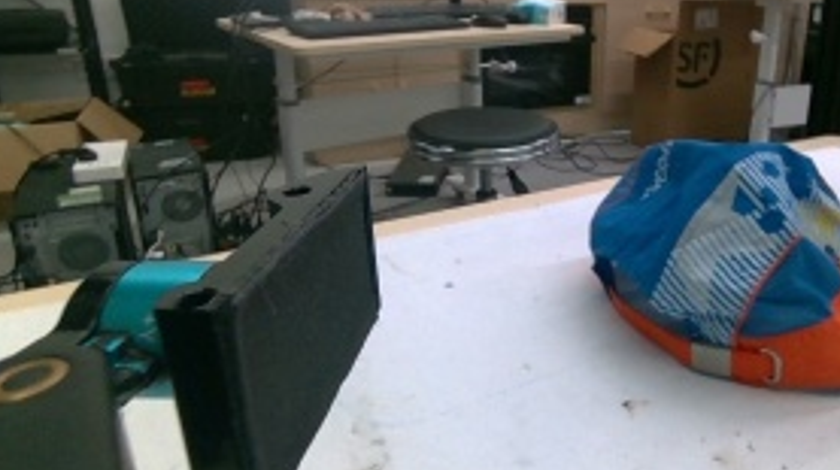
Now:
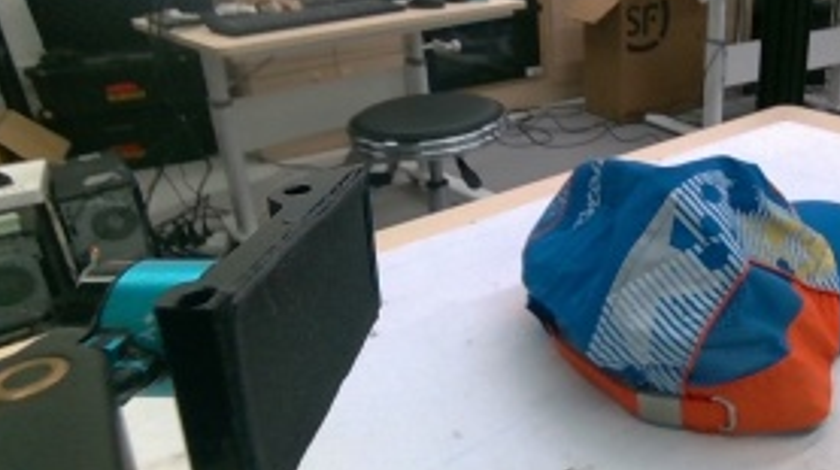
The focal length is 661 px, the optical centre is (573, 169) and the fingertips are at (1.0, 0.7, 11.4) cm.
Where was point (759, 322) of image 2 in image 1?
[808, 286]
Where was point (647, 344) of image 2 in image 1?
[706, 293]
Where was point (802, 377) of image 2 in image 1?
out of view
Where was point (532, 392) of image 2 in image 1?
[593, 341]
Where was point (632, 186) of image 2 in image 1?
[699, 161]
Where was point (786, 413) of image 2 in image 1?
[828, 370]
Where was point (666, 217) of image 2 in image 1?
[729, 186]
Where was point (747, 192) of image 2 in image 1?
[801, 179]
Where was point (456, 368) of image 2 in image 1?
[525, 317]
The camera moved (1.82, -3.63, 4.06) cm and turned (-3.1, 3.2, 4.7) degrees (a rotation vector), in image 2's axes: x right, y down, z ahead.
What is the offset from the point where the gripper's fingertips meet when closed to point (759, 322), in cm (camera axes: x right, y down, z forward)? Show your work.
In image 1: (808, 286)
Lens distortion: small
Corrected for the turn = (808, 286) rotated by (3.1, -3.2, -4.7) degrees = (773, 230)
Shift in y = 230 - 322 = -92 px
Pixels from centre = 230 - 169 = 61 px
Depth = (focal length * move down - pixels from centre * move ahead) / shift = (661 * (-3.63) - 61 * 4.06) / (-92) = (-2399.43 - 247.66) / (-92) = -2647.09 / (-92) = 28.8 cm
Right of the camera = (x - centre x) * depth / focal length = (759 - 573) * 28.8 / 661 = 8.1 cm
Down from the camera = (y - centre y) * depth / focal length = (322 - 169) * 28.8 / 661 = 6.7 cm
Offset = (right, down, depth) - fingertips = (8.1, 6.7, 28.8) - (1.0, 0.7, 11.4) = (7.1, 6.0, 17.4) cm
Is that point where the fingertips would close? no
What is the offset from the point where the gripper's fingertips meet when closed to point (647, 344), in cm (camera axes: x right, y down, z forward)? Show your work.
In image 1: (706, 293)
Lens distortion: small
Corrected for the turn = (706, 293) rotated by (3.1, -3.2, -4.7) degrees = (675, 246)
Shift in y = 246 - 344 = -98 px
Pixels from centre = 246 - 169 = 77 px
Depth = (focal length * move down - pixels from centre * move ahead) / shift = (661 * (-3.63) - 77 * 4.06) / (-98) = (-2399.43 - 312.62) / (-98) = -2712.05 / (-98) = 27.7 cm
Right of the camera = (x - centre x) * depth / focal length = (647 - 573) * 27.7 / 661 = 3.1 cm
Down from the camera = (y - centre y) * depth / focal length = (344 - 169) * 27.7 / 661 = 7.3 cm
Offset = (right, down, depth) - fingertips = (3.1, 7.3, 27.7) - (1.0, 0.7, 11.4) = (2.1, 6.6, 16.3) cm
Is that point where the fingertips would close? no
